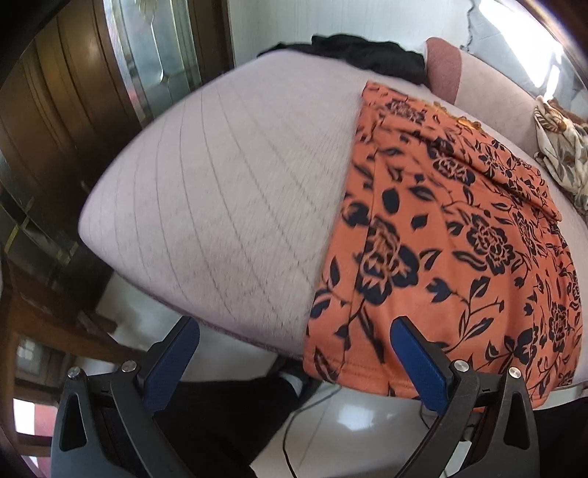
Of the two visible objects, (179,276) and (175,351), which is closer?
(175,351)

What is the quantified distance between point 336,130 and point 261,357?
539 millimetres

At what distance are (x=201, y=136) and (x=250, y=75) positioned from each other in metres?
0.276

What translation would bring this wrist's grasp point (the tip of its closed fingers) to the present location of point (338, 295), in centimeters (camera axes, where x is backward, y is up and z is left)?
(-2.1, 0.4, -3.2)

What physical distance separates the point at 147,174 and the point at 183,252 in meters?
0.141

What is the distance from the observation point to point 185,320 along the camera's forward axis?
0.095 m

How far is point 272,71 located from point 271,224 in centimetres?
45.0

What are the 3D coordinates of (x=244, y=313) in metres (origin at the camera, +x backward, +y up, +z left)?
(-0.164, -0.047, 0.037)

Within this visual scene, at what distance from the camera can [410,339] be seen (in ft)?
0.273

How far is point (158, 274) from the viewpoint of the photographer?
174mm

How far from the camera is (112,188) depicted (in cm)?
22.6

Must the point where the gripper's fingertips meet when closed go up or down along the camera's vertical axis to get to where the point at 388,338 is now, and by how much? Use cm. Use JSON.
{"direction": "down", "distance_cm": 2.8}

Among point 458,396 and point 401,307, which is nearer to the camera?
point 458,396

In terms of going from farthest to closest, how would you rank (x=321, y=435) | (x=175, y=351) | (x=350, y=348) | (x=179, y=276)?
1. (x=321, y=435)
2. (x=179, y=276)
3. (x=350, y=348)
4. (x=175, y=351)

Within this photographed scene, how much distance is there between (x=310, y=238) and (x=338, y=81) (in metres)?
0.411

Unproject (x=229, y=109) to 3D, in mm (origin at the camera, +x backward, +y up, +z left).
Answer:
(-292, 225, 100)

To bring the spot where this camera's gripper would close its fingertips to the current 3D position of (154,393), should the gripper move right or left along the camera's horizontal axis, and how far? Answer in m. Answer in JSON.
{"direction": "left", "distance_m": 0.050}

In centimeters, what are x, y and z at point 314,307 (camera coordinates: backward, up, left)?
(-15.6, -3.9, -1.5)

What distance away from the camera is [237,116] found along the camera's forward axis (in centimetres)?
27.8

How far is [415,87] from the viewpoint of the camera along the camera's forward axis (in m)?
0.418

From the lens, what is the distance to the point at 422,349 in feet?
0.241

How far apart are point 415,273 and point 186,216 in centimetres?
20.4

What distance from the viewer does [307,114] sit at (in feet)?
0.898

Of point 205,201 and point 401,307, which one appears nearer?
point 401,307

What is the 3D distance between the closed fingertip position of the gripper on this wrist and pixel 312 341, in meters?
0.041

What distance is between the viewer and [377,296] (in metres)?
0.151

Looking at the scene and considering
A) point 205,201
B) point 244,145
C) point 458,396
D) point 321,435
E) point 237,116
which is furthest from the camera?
point 321,435
